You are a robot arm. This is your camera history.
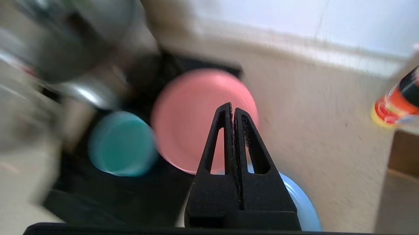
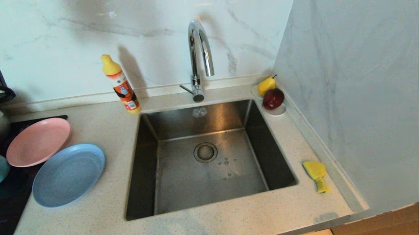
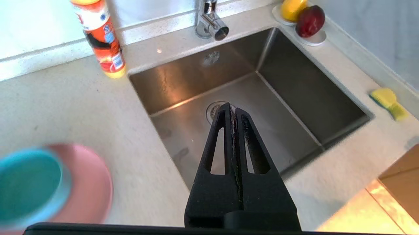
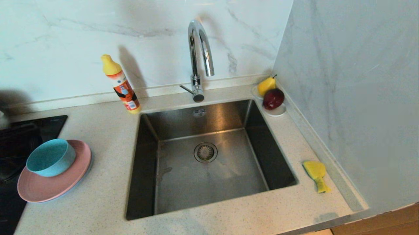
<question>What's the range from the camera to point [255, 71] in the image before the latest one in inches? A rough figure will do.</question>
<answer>35 inches</answer>
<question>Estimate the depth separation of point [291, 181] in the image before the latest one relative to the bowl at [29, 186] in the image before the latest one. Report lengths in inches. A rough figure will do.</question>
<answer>3 inches</answer>
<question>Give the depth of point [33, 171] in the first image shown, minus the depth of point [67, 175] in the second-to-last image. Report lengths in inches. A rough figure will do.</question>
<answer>5 inches</answer>
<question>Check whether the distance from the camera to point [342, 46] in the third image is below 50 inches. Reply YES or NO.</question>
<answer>YES</answer>
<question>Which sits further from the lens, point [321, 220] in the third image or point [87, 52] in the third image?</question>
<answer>point [87, 52] in the third image</answer>
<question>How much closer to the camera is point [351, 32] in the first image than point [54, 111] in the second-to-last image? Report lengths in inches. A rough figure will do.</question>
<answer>3 inches</answer>
